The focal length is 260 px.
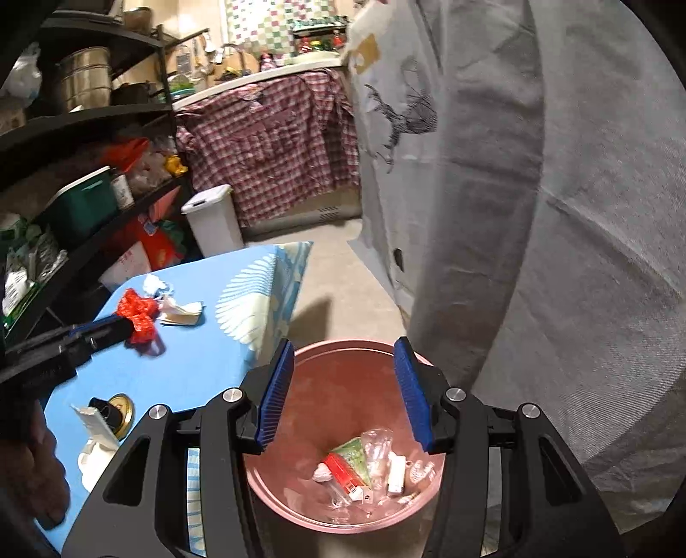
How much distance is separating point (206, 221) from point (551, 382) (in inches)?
45.90

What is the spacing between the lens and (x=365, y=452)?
16.03 inches

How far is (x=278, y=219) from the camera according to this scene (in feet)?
4.343

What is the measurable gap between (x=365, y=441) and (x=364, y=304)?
0.462 meters

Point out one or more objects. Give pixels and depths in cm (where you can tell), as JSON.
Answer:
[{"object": "red-and-green packet", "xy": [353, 462], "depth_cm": 39.5}, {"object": "pink bin", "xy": [426, 495], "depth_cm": 17.3}, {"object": "gold jar lid", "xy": [126, 411]}]

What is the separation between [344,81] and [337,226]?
721 millimetres

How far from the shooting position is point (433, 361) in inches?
14.15

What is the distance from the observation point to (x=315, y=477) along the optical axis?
0.379 meters

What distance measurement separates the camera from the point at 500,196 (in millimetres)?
203

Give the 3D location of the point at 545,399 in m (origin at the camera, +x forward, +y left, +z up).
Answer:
(0.160, -0.174, -0.101)

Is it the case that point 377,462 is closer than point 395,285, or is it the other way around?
point 377,462

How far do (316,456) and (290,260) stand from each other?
0.412 metres

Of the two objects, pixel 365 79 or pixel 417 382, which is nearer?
pixel 417 382

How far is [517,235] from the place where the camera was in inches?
8.09

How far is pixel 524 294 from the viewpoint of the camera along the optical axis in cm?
21.0

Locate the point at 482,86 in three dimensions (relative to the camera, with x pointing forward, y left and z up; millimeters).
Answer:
(162, -125, 174)

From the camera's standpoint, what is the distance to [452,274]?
0.282 meters

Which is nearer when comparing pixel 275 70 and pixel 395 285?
pixel 395 285
